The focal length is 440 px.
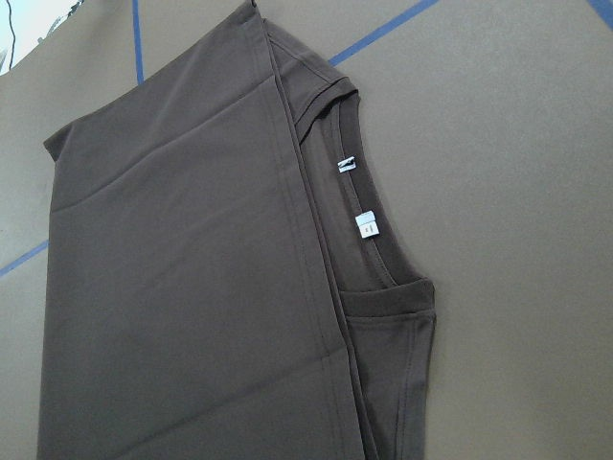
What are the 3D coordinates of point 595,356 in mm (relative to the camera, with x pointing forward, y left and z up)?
(225, -146, -65)

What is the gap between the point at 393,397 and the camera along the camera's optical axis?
26.5 centimetres

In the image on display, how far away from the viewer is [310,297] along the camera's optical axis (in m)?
0.316

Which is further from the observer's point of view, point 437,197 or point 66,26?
point 66,26

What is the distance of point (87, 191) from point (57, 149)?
0.372ft

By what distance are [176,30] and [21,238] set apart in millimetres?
317

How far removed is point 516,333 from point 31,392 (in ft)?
1.465

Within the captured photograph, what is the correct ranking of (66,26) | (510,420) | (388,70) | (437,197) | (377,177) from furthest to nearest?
(66,26), (388,70), (377,177), (437,197), (510,420)

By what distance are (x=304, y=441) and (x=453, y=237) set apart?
0.530 ft

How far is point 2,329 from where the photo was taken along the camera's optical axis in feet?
1.639

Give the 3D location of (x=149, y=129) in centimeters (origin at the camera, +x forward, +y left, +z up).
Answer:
(48.4, 17.2, 10.8)

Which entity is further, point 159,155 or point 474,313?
point 159,155

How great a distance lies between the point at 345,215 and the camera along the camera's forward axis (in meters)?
0.324

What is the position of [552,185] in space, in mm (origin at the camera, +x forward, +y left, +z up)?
(262, -145, 26)

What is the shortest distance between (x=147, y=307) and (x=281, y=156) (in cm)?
17.8

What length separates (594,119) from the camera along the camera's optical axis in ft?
0.860

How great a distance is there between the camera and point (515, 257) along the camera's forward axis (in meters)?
0.259

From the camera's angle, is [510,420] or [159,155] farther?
[159,155]

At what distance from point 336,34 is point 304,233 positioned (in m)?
0.185

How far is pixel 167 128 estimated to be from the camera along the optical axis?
46.9 cm

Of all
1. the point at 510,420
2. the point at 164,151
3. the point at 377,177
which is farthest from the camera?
the point at 164,151

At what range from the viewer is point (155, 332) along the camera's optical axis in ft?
1.247

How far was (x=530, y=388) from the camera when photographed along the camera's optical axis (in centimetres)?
23.4
